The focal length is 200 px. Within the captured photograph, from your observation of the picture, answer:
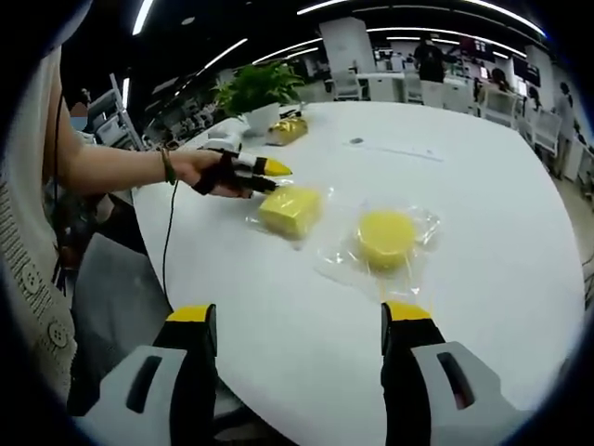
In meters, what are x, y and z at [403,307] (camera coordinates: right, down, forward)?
(0.057, 0.048, 0.089)

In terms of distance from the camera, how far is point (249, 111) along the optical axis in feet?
2.284

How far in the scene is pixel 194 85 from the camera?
12.995 ft

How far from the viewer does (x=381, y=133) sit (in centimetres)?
53.3

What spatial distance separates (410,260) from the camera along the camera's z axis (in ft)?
0.736

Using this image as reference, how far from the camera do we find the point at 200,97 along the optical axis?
417.7 cm

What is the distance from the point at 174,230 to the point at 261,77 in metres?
0.630

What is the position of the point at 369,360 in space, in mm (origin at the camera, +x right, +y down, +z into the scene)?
(74, 146, 154)

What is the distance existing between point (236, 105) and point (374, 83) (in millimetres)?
2695

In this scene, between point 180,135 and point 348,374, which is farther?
point 180,135

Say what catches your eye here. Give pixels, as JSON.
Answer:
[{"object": "white table", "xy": [482, 242]}]

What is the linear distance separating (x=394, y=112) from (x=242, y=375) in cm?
94.7

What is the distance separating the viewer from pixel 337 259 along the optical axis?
26.0cm

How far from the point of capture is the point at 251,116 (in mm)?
715

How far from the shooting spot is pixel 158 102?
370.4 cm

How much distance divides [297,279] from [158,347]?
0.211 m

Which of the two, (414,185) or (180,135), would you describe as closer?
(414,185)

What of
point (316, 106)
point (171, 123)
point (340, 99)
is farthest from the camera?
point (171, 123)
